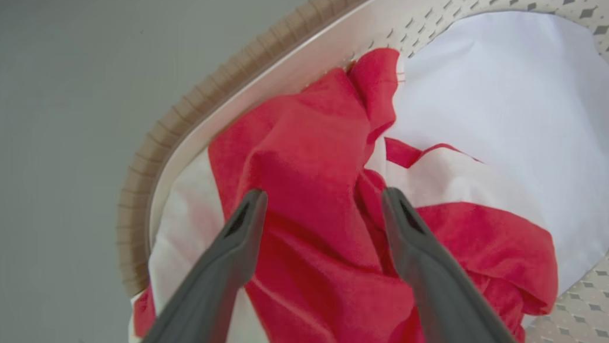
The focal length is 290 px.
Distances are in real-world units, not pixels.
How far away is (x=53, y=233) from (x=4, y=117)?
5.13 inches

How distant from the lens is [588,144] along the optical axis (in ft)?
0.597

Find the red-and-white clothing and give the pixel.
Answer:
[306,144]

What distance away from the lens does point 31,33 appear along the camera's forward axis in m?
0.291

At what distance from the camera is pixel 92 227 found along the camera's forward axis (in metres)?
0.285

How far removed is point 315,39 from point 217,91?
49mm

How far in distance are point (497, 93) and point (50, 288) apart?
43.7 centimetres

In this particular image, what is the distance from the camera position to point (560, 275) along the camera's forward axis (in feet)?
0.589

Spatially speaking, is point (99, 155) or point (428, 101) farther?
point (99, 155)

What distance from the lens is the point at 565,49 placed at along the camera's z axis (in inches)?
6.63

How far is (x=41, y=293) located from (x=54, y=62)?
234mm

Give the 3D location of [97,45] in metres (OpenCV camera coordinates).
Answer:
(-0.205, -0.125, 0.286)

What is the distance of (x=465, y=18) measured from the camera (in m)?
0.176

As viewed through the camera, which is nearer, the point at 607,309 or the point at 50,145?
the point at 607,309

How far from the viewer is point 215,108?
0.127m

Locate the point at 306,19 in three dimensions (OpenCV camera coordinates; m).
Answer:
(0.001, -0.065, 0.122)

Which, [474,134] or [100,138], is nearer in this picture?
[474,134]

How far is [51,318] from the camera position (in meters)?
0.290
